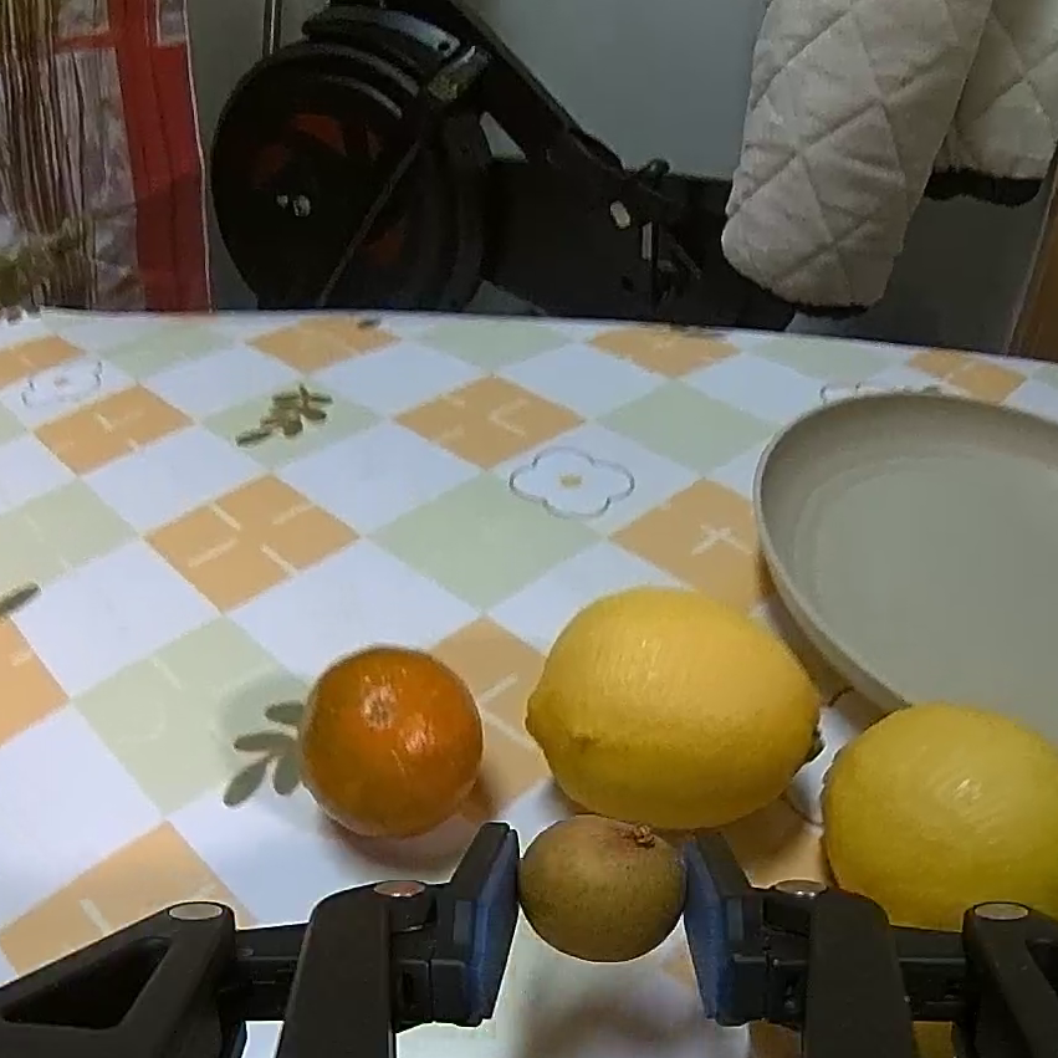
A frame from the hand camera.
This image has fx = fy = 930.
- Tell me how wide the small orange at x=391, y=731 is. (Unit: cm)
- About 4.1 cm, judging by the image.
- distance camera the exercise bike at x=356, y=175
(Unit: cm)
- The camera is 107.9 cm from the exercise bike at x=356, y=175.
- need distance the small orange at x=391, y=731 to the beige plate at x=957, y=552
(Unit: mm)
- Looks like 211 mm.
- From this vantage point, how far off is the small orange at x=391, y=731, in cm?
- Around 19.6 cm.
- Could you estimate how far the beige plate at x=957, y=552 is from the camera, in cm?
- 30.9 cm from the camera.
